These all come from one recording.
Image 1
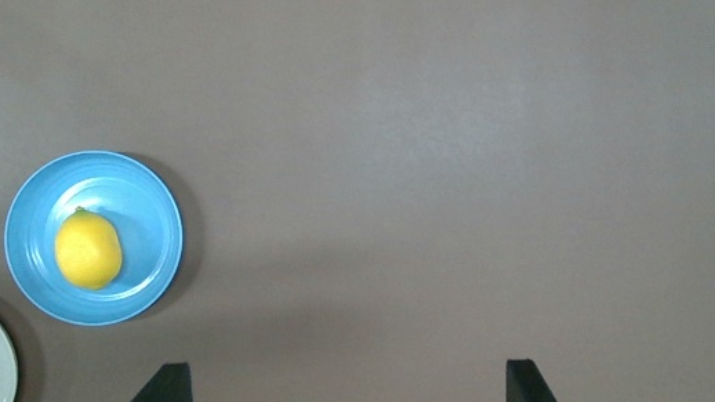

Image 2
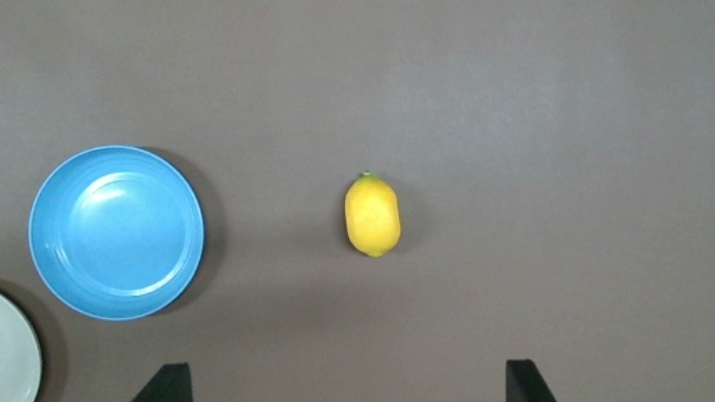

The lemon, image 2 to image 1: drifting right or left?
left

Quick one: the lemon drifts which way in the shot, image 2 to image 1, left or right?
left

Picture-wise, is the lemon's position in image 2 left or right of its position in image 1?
right

